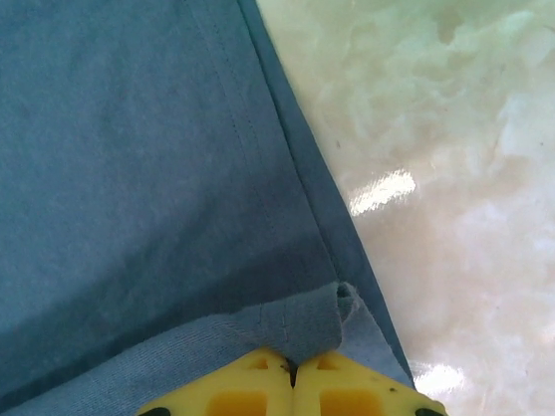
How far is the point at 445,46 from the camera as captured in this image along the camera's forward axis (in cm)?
15.7

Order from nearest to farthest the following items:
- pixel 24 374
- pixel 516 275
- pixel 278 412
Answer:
pixel 278 412, pixel 516 275, pixel 24 374

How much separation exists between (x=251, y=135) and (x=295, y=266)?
0.058m

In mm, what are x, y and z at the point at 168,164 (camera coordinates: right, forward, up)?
(-46, 169, 18)

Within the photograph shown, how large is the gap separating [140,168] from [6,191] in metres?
0.063

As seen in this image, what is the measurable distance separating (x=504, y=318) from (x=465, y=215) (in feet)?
0.154

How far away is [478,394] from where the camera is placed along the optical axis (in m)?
0.161

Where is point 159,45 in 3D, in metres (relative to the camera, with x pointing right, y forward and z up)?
(-0.049, 0.168, 0.068)

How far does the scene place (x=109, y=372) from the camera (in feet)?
0.469

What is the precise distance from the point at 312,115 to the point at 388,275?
0.074m

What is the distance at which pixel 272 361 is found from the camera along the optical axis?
3.17 inches

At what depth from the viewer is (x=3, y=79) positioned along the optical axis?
0.175 meters

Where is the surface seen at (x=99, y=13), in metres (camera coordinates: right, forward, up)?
(-0.075, 0.169, 0.082)

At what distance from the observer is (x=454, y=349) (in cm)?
16.1

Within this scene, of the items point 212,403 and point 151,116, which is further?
point 151,116

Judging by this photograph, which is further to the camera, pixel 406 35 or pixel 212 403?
pixel 406 35

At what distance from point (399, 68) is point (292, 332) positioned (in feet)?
0.399

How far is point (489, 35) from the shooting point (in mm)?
155

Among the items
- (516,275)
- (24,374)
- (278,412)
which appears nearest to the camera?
(278,412)

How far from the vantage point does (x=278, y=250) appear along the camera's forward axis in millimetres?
167

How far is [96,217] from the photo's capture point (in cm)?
17.4

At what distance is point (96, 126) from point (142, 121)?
0.069ft

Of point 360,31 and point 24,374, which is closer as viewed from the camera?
point 360,31
